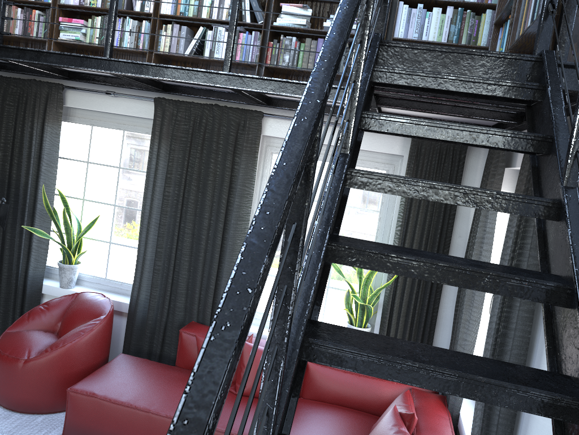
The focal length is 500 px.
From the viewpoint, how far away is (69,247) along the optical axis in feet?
14.5

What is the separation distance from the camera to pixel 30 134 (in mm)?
4367

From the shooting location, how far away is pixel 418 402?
3288mm

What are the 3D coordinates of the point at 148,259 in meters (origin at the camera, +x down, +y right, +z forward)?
(0.52, -1.18, 4.19)

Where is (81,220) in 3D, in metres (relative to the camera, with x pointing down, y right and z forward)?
(0.21, -1.90, 4.58)

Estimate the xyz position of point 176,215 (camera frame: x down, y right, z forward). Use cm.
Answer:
(15, -94, 416)

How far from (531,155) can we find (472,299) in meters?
1.87

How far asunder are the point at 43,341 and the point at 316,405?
6.76 feet

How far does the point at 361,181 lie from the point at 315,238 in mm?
347

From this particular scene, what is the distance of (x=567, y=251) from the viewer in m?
1.16

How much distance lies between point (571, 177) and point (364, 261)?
0.55 m

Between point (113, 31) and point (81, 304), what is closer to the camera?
point (113, 31)

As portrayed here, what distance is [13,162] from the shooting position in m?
4.40

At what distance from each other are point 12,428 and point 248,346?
1649 mm

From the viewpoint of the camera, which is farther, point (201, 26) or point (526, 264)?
point (201, 26)

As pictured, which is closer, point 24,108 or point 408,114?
point 408,114

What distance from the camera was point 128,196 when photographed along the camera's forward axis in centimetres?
449

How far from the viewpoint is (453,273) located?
1.14 meters

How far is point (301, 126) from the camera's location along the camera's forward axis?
725 mm

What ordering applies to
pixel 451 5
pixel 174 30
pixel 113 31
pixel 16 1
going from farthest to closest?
pixel 16 1 → pixel 174 30 → pixel 451 5 → pixel 113 31

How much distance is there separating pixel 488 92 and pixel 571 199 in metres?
0.54

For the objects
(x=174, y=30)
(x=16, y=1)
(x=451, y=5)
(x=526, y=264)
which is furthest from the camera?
(x=16, y=1)

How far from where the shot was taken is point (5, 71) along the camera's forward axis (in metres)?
4.42
